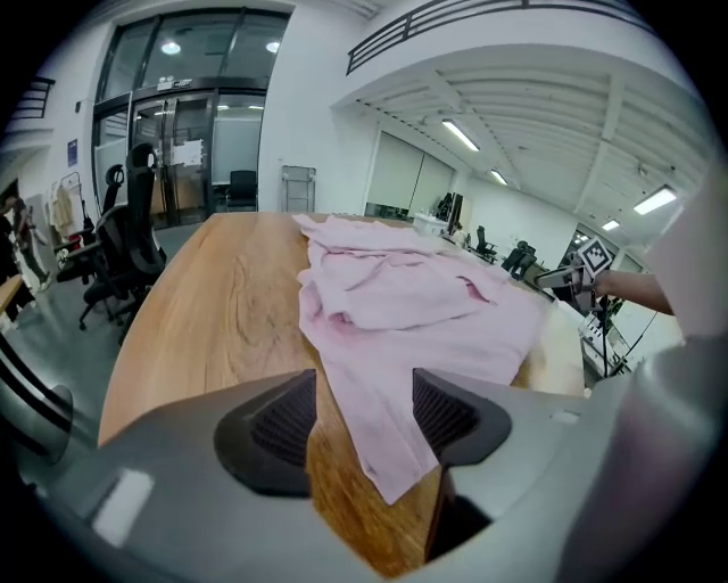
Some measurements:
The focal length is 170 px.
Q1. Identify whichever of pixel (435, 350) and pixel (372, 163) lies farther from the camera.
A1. pixel (372, 163)

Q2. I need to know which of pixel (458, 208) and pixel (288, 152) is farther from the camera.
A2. pixel (458, 208)

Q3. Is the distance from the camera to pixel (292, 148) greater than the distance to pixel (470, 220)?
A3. No.

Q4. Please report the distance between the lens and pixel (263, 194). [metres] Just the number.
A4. 2.68

